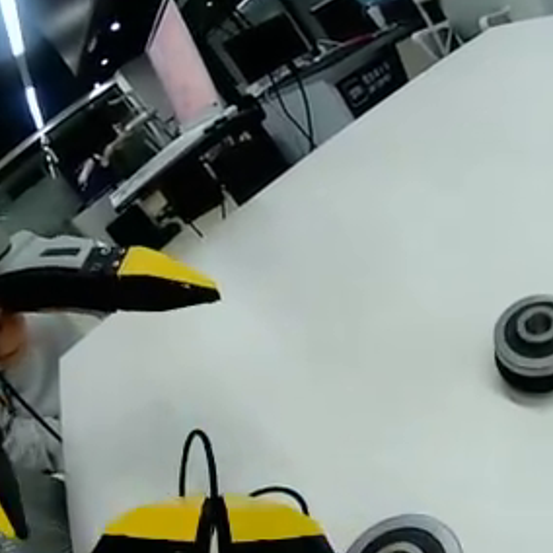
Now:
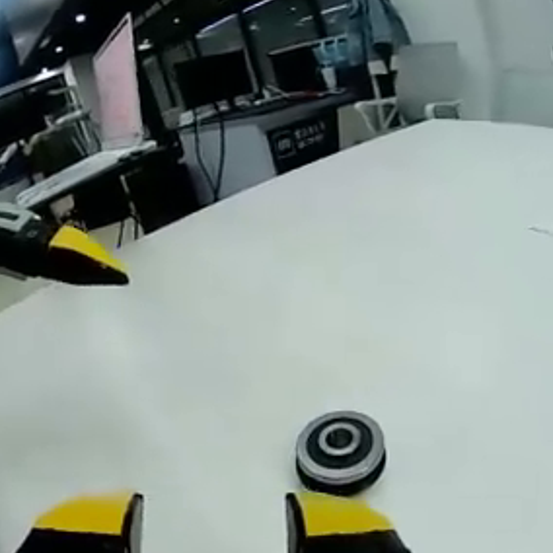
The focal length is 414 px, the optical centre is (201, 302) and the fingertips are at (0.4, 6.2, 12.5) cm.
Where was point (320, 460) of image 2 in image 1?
[523, 351]
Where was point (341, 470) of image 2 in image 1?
[546, 358]
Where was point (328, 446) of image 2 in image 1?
[528, 334]
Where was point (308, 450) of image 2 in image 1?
[508, 343]
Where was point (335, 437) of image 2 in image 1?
[534, 323]
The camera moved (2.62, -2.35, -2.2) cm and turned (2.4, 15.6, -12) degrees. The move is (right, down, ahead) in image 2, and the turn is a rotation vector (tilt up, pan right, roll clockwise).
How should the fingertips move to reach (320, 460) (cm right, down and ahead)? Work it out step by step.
Match in image 1: (523, 351)
Lens distortion: too large to triangulate
Depth by eye ≈ 17.0 cm
Right of the camera ≈ 5.3 cm
Down from the camera ≈ 7.1 cm
Offset = (right, down, depth) − fingertips = (5.3, 7.1, 17.0) − (0.4, 6.2, 12.5) = (4.9, 0.9, 4.5) cm
Would the fingertips close on that exact spot? no
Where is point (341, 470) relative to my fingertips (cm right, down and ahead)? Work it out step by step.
Match in image 1: (546, 358)
Lens distortion: too large to triangulate
Depth by eye ≈ 16.1 cm
Right of the camera ≈ 6.0 cm
Down from the camera ≈ 7.3 cm
Offset = (right, down, depth) − fingertips = (6.0, 7.3, 16.1) − (0.4, 6.2, 12.5) = (5.6, 1.1, 3.6) cm
Would the fingertips close on that exact spot? no
